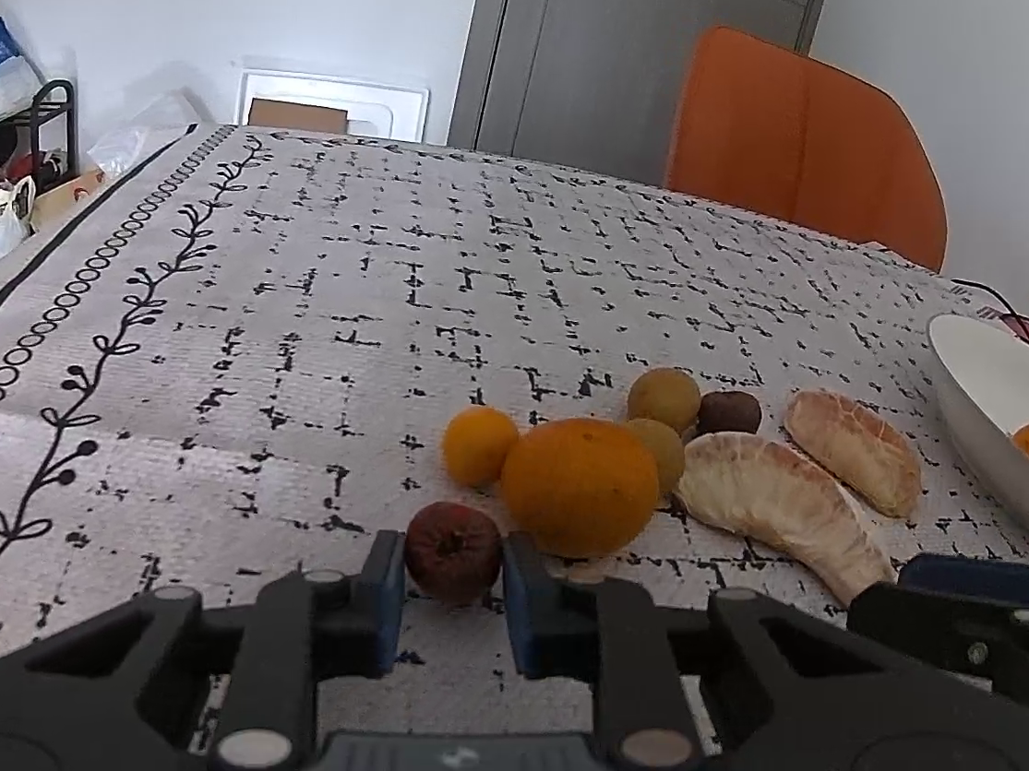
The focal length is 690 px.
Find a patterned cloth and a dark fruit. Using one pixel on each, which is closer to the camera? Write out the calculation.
Patterned cloth: pixel (210, 383), depth ≈ 21.5 cm
Dark fruit: pixel (451, 550), depth ≈ 14.2 cm
Depths: 14.2 < 21.5
Closer to the camera: dark fruit
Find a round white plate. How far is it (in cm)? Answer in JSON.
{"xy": [995, 383], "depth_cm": 32.6}
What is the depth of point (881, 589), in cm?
13.5
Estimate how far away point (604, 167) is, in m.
1.70
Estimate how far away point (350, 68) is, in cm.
153.4
